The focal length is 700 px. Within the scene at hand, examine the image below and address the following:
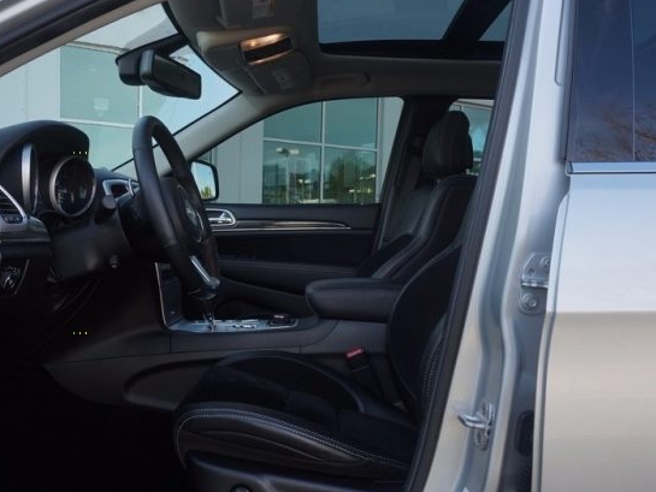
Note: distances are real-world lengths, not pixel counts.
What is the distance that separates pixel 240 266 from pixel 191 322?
3.03ft

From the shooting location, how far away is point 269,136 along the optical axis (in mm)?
3914

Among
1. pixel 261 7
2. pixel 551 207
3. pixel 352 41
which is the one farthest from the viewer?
pixel 352 41

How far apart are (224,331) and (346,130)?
2.04 m

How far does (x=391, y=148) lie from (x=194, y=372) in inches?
70.3

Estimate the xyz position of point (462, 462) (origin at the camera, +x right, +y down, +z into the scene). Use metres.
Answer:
(0.21, 0.34, 1.09)

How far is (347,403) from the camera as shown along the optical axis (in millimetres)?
1924

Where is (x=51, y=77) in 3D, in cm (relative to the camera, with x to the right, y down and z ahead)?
(-247, -150, 623)

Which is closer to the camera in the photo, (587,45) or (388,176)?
(587,45)

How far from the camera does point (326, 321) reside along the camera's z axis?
255cm

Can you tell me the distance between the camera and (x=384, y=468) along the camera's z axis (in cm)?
147

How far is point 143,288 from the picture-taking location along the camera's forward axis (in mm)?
2406

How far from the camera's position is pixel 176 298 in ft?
8.46

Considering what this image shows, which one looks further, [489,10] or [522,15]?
[489,10]

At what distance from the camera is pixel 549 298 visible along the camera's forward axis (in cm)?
94

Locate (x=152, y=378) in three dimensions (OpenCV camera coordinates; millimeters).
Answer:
(-607, 457, 2385)

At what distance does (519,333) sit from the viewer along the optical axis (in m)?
1.03

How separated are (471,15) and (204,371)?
5.57 feet

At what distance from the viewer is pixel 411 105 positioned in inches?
141

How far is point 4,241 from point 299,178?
305cm

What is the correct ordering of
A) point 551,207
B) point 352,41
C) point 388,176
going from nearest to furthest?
point 551,207, point 352,41, point 388,176

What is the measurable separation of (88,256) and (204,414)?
0.76m

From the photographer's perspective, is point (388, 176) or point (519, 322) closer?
point (519, 322)
